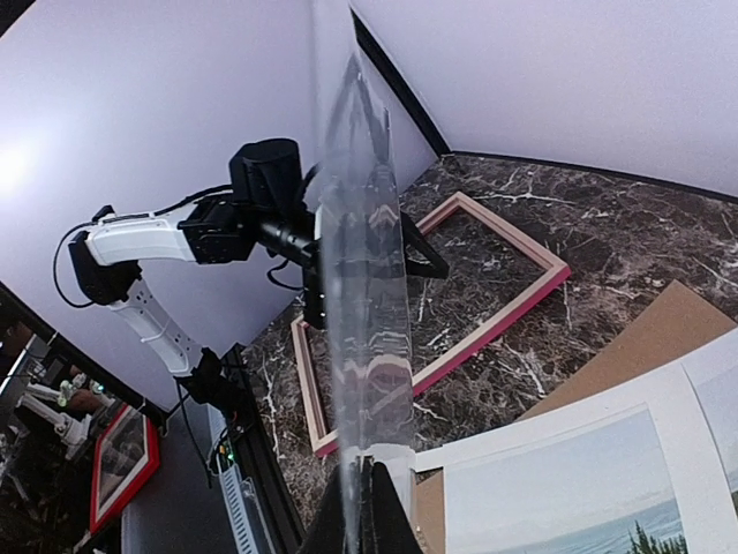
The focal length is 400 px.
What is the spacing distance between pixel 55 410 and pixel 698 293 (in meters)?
1.796

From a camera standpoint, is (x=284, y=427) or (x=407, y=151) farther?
(x=407, y=151)

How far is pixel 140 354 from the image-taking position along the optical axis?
84.2 cm

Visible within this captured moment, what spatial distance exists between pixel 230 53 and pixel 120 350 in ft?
2.377

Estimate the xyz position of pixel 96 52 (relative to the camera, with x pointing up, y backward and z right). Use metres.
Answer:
(0.472, -0.608, -0.550)

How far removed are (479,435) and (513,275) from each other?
244mm

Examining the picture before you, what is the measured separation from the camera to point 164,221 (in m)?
0.432

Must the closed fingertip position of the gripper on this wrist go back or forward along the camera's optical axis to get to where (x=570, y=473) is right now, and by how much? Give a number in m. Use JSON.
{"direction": "forward", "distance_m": 0.219}

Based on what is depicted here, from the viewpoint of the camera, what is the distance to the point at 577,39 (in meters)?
0.426

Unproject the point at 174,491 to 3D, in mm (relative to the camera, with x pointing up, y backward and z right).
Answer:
(-437, -670, -377)

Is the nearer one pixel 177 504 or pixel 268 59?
pixel 177 504

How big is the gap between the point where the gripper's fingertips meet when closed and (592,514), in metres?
0.321

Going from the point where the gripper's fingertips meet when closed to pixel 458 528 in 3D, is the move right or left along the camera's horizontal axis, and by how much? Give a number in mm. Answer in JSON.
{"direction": "right", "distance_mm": 103}

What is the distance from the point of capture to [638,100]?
415 mm

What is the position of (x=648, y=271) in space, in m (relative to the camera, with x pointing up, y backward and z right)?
(0.008, -0.397, 0.357)

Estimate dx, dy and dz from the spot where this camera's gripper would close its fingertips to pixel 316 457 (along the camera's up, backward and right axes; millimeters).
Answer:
(-209, -440, -62)

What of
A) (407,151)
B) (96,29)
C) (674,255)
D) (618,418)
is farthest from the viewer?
(407,151)

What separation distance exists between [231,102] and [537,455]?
2.745ft

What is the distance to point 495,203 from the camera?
686 mm

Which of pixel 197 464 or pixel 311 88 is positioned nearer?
pixel 197 464

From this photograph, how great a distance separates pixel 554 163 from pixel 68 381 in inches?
63.14

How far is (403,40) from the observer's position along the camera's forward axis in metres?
0.752

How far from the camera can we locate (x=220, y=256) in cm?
42.9

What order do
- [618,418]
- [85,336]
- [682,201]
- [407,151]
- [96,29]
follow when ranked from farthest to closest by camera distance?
[407,151] > [85,336] > [96,29] > [682,201] > [618,418]

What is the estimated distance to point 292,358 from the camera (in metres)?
0.750

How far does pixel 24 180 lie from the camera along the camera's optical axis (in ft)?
2.041

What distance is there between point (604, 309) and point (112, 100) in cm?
94.2
